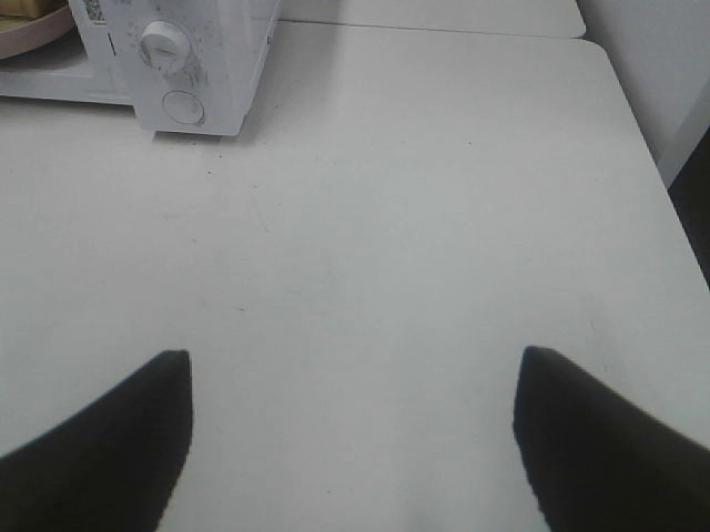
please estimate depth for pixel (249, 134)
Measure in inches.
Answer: Somewhere near 21.4in.
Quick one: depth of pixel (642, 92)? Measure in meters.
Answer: Roughly 0.606m from the viewpoint.
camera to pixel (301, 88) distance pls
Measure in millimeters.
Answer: It's about 596mm away.
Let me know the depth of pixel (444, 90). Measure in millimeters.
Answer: Around 603mm.
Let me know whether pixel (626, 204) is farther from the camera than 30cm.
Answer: yes
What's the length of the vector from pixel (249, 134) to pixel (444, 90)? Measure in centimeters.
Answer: I get 21.8cm.
